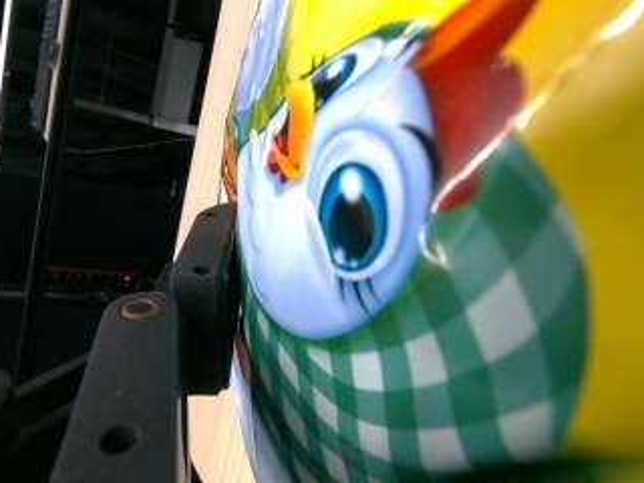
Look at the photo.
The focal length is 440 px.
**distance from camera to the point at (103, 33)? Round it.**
178 cm

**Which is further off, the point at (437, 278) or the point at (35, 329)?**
The point at (35, 329)

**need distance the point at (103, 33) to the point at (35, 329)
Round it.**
133 cm

